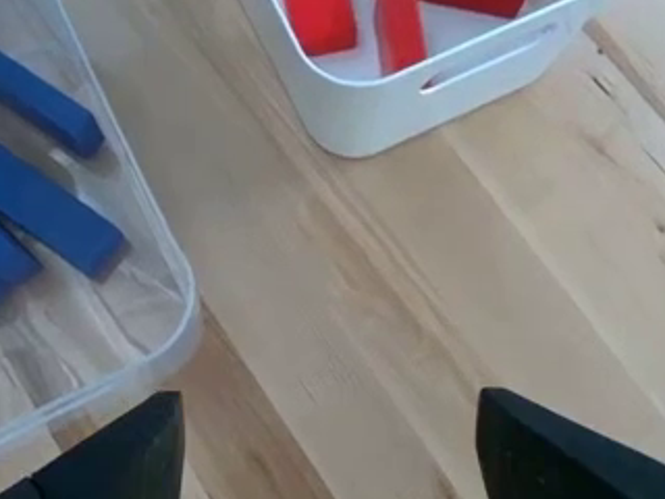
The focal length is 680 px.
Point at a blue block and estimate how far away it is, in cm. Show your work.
Position in the image: (15, 188)
Opposite edges: (26, 232), (58, 186)
Apparent span = sqrt((58 - 26)^2 + (232 - 186)^2) = 56 px
Actual span ≈ 2.5 cm
Depth = focal length * actual span / apparent span = 680 * 2.5 / 56 = 30.4 cm
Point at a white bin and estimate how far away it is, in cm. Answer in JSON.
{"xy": [366, 111], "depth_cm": 25.8}
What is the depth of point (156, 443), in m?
0.088
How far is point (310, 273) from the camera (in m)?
0.304
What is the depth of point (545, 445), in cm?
8.3
